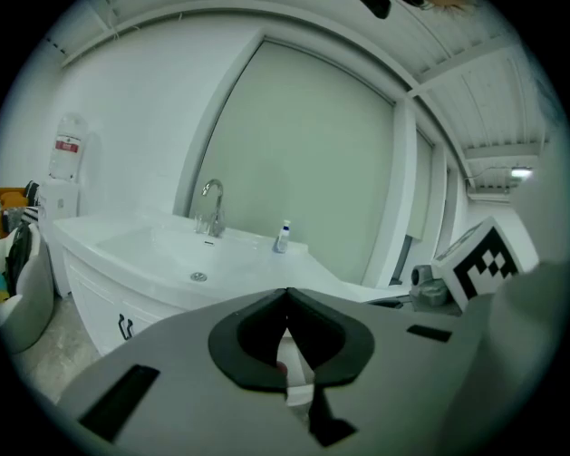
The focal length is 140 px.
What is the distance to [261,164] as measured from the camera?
2.602ft

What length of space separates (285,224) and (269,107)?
802mm

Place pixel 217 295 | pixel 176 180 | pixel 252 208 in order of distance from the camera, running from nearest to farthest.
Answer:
pixel 217 295
pixel 176 180
pixel 252 208

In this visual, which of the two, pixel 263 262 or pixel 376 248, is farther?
pixel 376 248

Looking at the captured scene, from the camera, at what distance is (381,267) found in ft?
3.360

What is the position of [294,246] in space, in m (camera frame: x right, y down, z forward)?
(0.050, 0.100, 0.744)

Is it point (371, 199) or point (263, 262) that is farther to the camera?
point (371, 199)

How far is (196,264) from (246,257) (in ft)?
0.717

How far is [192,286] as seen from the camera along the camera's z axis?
0.709 ft

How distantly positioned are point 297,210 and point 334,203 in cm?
29.4

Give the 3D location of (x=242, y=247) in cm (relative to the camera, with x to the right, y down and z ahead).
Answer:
(-19.7, 9.3, 61.6)

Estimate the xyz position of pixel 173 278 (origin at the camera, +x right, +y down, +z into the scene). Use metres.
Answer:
(-0.405, 0.186, 0.402)

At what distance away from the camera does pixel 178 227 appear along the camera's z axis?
0.543m

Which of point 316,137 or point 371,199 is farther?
point 371,199

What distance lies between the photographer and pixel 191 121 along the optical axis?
0.524m

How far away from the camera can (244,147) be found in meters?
0.750

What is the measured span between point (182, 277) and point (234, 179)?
0.591m

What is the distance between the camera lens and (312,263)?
592 mm

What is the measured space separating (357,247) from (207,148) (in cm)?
132.1

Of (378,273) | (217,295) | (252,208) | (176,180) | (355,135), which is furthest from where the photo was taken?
(378,273)

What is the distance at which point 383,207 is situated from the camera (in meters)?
1.094

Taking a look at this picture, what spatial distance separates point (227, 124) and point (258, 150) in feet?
0.880

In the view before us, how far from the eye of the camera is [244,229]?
0.829 metres
